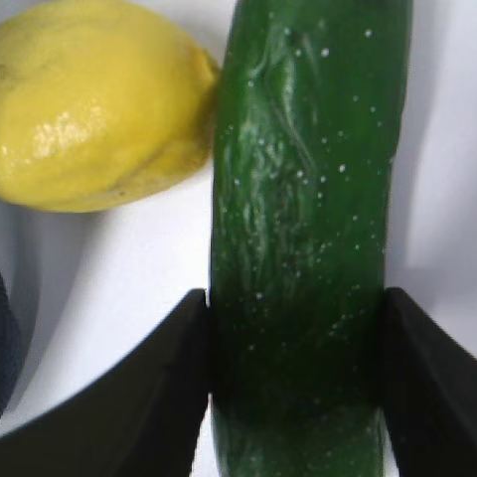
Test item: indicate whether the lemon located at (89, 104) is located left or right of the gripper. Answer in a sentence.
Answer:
For the lemon located at (89, 104), it's left.
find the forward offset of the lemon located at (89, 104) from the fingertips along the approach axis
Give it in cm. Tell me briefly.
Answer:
1.4 cm more.
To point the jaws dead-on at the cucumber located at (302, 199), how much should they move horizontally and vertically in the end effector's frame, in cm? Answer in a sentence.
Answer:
The move is 0.2 cm right and 3.7 cm up.
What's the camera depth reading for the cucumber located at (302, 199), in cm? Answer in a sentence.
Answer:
The depth is 9.8 cm.
